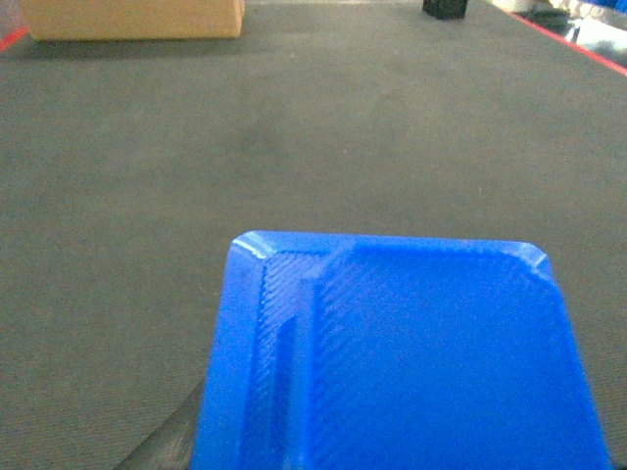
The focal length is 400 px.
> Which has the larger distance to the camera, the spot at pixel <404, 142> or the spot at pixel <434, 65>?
spot at pixel <434, 65>
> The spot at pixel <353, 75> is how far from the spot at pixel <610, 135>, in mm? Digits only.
446
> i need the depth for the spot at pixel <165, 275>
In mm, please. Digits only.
375
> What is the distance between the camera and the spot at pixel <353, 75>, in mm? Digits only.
768
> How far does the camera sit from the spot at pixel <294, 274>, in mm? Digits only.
84
